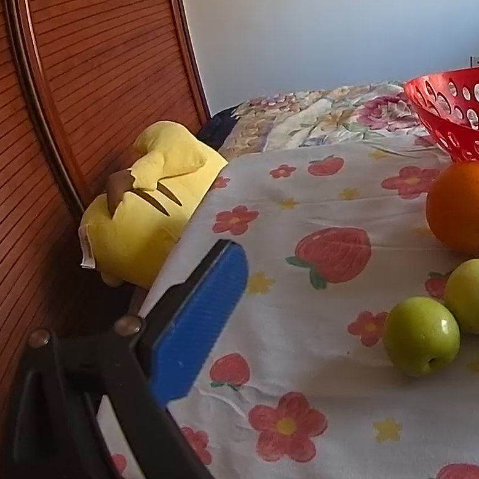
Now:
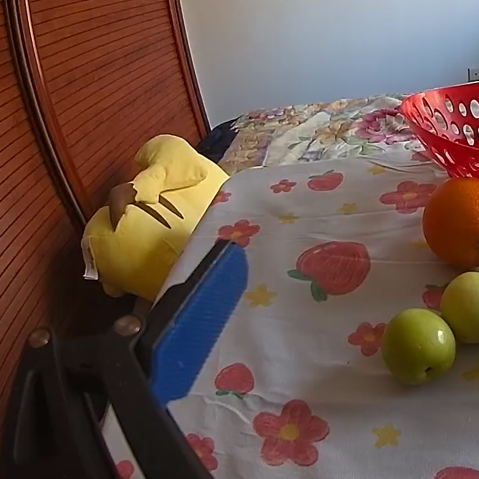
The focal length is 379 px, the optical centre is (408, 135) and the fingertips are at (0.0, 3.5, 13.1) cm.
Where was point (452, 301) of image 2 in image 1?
[456, 290]
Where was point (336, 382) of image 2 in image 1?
[335, 373]
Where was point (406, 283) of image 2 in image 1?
[408, 271]
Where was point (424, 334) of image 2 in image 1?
[427, 324]
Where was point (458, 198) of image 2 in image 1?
[463, 182]
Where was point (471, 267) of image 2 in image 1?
[476, 253]
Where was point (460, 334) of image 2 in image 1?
[465, 323]
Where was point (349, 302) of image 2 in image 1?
[349, 289]
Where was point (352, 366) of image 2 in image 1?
[351, 357]
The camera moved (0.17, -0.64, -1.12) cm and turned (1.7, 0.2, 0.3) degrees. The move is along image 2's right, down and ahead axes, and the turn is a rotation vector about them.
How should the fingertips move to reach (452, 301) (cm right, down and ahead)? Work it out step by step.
In image 1: (456, 290)
Lens distortion: too large to triangulate
Estimated depth ≈ 24.8 cm
Right of the camera ≈ 3.1 cm
Down from the camera ≈ 11.8 cm
From the fingertips = (right, down, depth) − fingertips = (3.1, 11.8, 24.8) − (0.0, 3.5, 13.1) = (3.1, 8.3, 11.7) cm
Would closing now pinch that exact spot? no
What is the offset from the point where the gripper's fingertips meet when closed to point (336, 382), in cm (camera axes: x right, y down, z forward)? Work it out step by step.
In image 1: (335, 373)
Lens distortion: too large to triangulate
Estimated depth ≈ 22.9 cm
Right of the camera ≈ -5.2 cm
Down from the camera ≈ 18.0 cm
From the fingertips = (right, down, depth) − fingertips = (-5.2, 18.0, 22.9) − (0.0, 3.5, 13.1) = (-5.2, 14.5, 9.8) cm
Would closing now pinch that exact spot? no
